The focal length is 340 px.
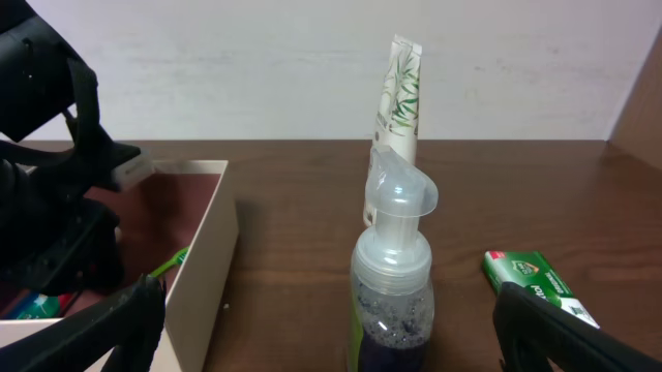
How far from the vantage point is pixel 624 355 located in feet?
0.192

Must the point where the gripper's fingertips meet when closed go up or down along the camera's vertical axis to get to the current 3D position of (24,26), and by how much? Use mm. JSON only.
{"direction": "up", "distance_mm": 120}

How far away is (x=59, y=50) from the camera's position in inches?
7.46

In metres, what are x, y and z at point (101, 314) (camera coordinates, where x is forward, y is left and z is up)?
(0.071, 0.048, -0.028)

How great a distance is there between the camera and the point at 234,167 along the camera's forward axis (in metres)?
0.523

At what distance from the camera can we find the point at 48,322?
0.177 metres

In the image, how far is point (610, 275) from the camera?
334mm

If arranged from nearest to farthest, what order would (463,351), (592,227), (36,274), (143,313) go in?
(143,313) < (36,274) < (463,351) < (592,227)

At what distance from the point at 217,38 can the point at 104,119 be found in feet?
0.850

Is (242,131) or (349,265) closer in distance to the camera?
(349,265)

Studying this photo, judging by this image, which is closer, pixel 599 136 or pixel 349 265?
pixel 349 265

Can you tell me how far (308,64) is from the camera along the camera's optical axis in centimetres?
54.8

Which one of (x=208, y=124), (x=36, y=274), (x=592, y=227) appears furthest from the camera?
(x=208, y=124)

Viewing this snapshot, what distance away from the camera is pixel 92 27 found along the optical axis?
20.20 inches

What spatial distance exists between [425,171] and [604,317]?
0.282 m

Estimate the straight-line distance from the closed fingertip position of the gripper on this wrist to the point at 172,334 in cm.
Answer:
14.0

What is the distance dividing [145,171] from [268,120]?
334 millimetres

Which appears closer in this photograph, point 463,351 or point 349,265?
point 463,351

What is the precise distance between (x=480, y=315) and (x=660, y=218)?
0.316 meters

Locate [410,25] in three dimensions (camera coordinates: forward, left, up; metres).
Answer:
(0.522, -0.129, 0.249)

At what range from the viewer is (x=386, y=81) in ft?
0.974

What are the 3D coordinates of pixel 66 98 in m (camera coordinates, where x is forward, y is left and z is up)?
(0.203, 0.159, 0.052)

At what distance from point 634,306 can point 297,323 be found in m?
0.304

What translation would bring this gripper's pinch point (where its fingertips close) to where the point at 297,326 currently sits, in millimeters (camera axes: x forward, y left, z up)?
(188, 25, -85)

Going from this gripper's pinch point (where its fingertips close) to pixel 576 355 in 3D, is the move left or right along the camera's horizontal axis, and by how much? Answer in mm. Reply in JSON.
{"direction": "right", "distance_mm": 49}

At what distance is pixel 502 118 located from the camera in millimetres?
604

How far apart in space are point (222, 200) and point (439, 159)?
1.235ft
